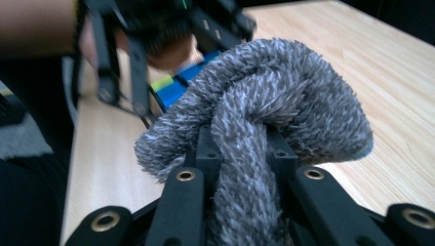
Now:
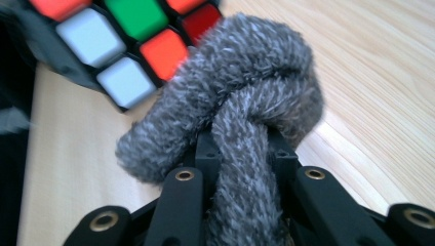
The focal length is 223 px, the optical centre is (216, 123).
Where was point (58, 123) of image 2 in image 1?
[95, 156]
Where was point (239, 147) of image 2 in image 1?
moved
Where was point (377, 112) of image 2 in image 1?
[374, 168]
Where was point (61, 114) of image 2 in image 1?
[97, 147]
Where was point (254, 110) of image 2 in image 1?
moved
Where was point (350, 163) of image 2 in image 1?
hidden
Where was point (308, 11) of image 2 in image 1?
hidden
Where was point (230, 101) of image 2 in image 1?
moved
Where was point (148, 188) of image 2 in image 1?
hidden
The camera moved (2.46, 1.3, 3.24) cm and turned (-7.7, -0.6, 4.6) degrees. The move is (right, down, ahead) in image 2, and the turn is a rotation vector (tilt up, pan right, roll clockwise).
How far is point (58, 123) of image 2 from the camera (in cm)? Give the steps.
In image 1: (95, 156)
Lens distortion: small
Without the rotation = (95, 156) rotated by (7.7, 0.6, -4.6) degrees = (101, 135)
Parallax in x = 101 − 58 = 43 px
Pixels from centre = 101 − 216 = -115 px
Depth = (focal length × move right − pixels from centre × move ahead) / parallax = (223 × 2.46 − (-115) × 3.24) / 43 = (548.58 − (-372.6)) / 43 = 921.18 / 43 = 21.4 cm
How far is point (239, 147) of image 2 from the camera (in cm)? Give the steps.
In image 1: it moved, so can't triangulate
Depth ≈ 7.6 cm
